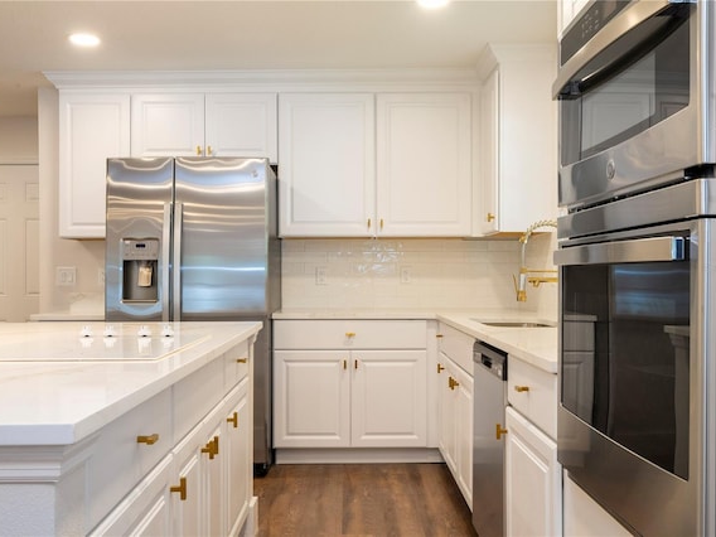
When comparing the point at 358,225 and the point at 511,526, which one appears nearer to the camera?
the point at 511,526

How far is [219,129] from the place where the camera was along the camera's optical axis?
3.49 meters

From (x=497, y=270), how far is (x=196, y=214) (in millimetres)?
1994

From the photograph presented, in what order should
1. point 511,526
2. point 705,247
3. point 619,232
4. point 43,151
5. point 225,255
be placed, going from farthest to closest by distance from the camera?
1. point 43,151
2. point 225,255
3. point 511,526
4. point 619,232
5. point 705,247

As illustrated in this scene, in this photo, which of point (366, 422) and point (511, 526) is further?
point (366, 422)

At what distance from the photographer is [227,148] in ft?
11.4

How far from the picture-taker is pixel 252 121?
137 inches

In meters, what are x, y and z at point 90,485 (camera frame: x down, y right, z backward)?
(0.34, -0.41, -0.87)

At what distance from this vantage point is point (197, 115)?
11.5ft

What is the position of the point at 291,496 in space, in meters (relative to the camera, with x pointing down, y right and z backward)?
(1.15, -0.33, -2.85)

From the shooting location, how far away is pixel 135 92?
351cm

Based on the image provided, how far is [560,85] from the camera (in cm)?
134

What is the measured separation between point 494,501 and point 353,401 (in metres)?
1.35

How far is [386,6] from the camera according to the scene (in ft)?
8.72

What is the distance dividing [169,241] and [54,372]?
201cm

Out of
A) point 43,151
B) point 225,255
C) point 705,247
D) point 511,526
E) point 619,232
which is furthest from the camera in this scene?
point 43,151

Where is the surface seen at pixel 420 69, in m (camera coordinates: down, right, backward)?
(-1.21, 0.38, -3.45)

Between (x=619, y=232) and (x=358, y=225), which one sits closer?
(x=619, y=232)

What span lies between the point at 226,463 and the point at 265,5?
2.03 meters

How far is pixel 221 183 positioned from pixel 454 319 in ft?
4.74

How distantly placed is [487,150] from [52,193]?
2849mm

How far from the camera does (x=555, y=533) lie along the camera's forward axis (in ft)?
4.94

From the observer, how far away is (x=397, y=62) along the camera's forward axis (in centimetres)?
335
